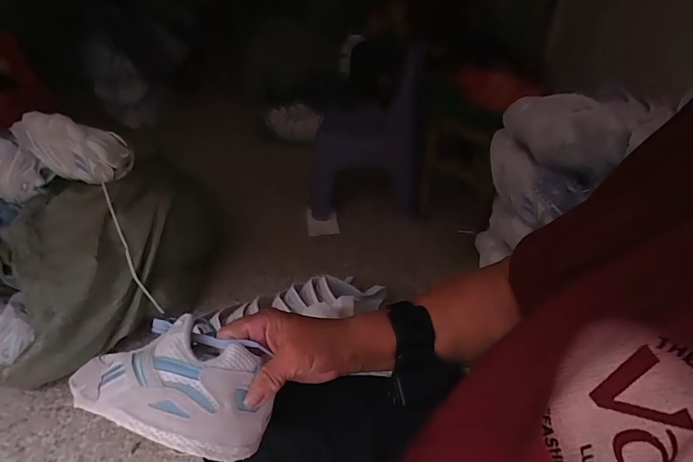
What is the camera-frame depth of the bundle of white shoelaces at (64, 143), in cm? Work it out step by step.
Opposite edges: (10, 127), (131, 169)
True size across the view: about 35.9 cm
Size in the image = sqrt((131 - 10)^2 + (169 - 127)^2) = 128 px
Focal length: about 390 px
Depth = focal length * true size / size in the image = 390 * 35.9 / 128 = 109.4 cm
